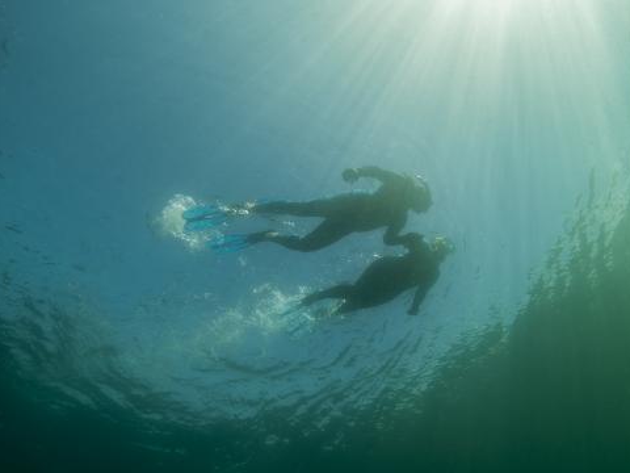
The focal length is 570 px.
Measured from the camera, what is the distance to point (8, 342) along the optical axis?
62.4ft

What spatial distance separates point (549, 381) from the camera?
21453 mm

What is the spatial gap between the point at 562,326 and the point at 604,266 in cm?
312

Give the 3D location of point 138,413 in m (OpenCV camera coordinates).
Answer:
(-6.46, 6.49, 21.36)

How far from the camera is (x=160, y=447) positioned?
23.5 metres

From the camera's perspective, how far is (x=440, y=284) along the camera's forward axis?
1504 cm

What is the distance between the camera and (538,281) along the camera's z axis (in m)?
16.8

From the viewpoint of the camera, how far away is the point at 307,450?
2330cm

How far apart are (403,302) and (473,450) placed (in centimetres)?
1268

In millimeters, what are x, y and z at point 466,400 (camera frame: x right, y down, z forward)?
(5920, 6376, 21816)

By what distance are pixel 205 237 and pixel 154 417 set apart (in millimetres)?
11871

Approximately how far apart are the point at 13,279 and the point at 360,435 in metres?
13.8

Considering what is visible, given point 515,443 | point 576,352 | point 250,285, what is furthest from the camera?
point 515,443

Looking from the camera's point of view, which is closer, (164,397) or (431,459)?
(164,397)

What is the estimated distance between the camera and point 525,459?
2556cm

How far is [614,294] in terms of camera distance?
18.1 metres

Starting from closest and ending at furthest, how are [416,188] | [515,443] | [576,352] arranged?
[416,188] < [576,352] < [515,443]

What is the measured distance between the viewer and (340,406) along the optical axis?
20.7m

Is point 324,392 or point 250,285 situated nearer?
point 250,285

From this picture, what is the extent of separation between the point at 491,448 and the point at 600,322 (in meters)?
8.61

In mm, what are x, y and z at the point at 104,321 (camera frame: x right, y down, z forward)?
(-6055, 2444, 16822)

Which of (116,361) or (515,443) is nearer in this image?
(116,361)

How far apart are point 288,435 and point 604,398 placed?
41.7ft
